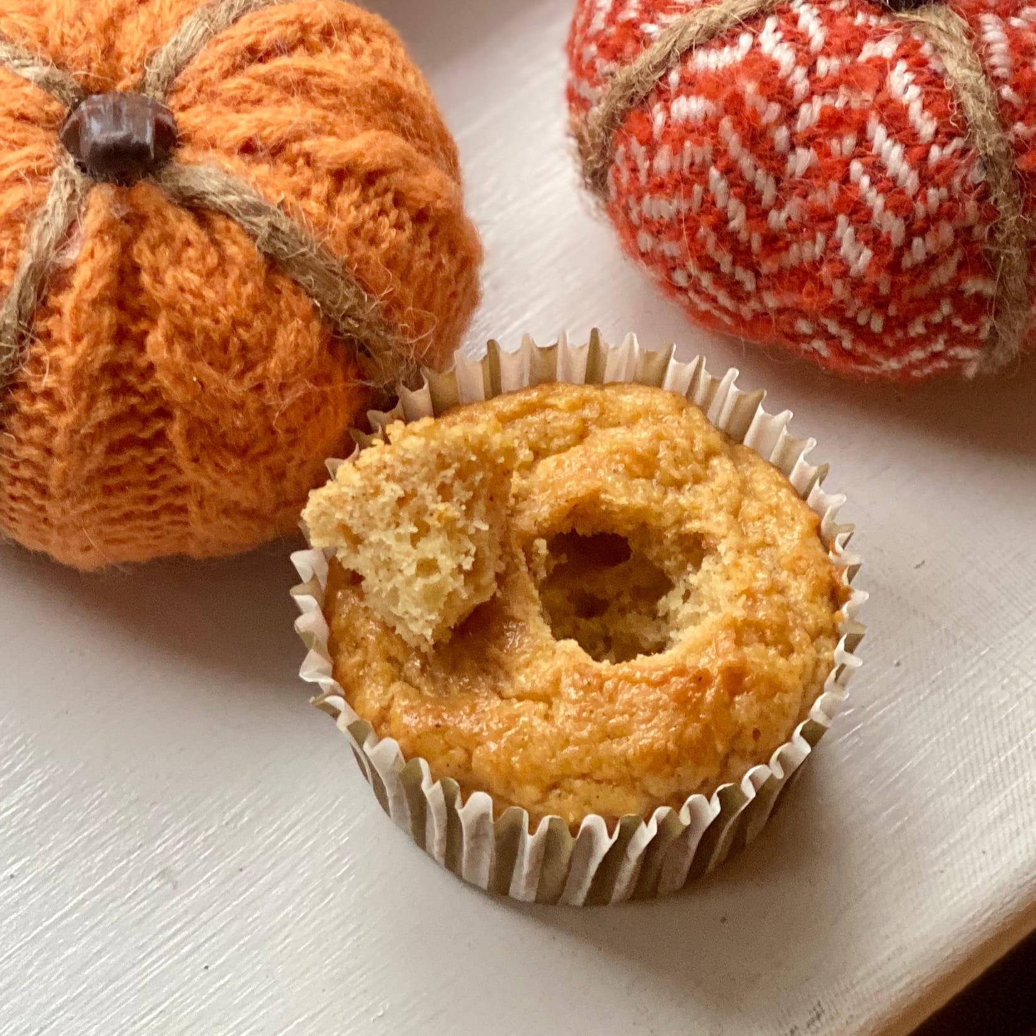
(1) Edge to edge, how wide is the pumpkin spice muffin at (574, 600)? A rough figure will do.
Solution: ~6 cm
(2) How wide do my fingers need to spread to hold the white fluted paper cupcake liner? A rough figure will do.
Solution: ~7 cm
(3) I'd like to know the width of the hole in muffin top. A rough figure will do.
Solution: ~2 cm
